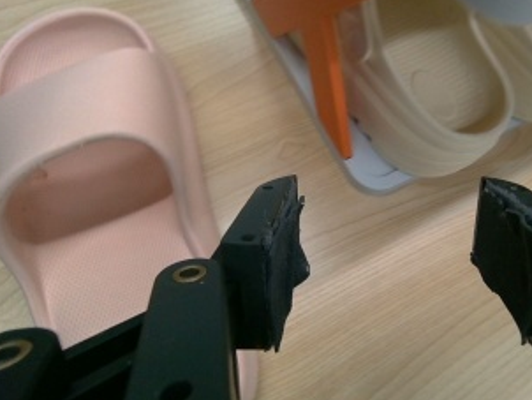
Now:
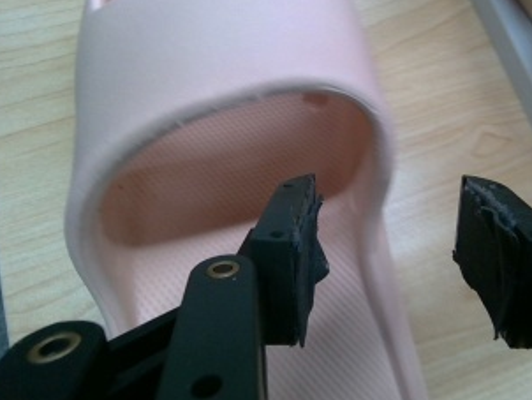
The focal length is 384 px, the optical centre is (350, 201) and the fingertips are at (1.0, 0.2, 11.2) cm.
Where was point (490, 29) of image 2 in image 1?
[286, 72]
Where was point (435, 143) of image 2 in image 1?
[251, 154]
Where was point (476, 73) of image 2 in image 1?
[279, 103]
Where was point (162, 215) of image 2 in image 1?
[56, 222]
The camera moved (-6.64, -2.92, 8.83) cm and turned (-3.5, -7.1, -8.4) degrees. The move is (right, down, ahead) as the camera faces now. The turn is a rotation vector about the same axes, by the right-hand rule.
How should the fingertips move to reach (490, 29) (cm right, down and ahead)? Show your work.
Same point in image 1: (286, 72)
Lens distortion: small
Corrected for the turn = (286, 72) rotated by (3.5, 7.1, 8.4) degrees = (355, 42)
Disparity in x = 355 − 490 = -135 px
Pixels from centre = 355 − 350 = 5 px
Depth = (focal length × move right − pixels from centre × move ahead) / disparity = (384 × (-6.64) − 5 × 8.83) / (-135) = (-2549.76 − 44.15) / (-135) = -2593.91 / (-135) = 19.2 cm
Right of the camera = (x − centre x) × depth / focal length = (490 − 350) × 19.2 / 384 = 7.0 cm
Down from the camera = (y − centre y) × depth / focal length = (29 − 201) × 19.2 / 384 = -8.6 cm
From the fingertips = (right, down, depth) − fingertips = (7.0, -8.6, 19.2) − (1.0, 0.2, 11.2) = (6.0, -8.8, 8.0) cm
Between the fingers? no
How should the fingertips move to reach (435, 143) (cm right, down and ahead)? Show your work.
Same point in image 1: (251, 154)
Lens distortion: small
Corrected for the turn = (251, 154) rotated by (3.5, 7.1, 8.4) degrees = (309, 121)
Disparity in x = 309 − 435 = -126 px
Pixels from centre = 309 − 350 = -41 px
Depth = (focal length × move right − pixels from centre × move ahead) / disparity = (384 × (-6.64) − (-41) × 8.83) / (-126) = (-2549.76 − (-362.03)) / (-126) = -2187.73 / (-126) = 17.4 cm
Right of the camera = (x − centre x) × depth / focal length = (435 − 350) × 17.4 / 384 = 3.9 cm
Down from the camera = (y − centre y) × depth / focal length = (143 − 201) × 17.4 / 384 = -2.6 cm
From the fingertips = (right, down, depth) − fingertips = (3.9, -2.6, 17.4) − (1.0, 0.2, 11.2) = (2.9, -2.8, 6.2) cm
Between the fingers? no
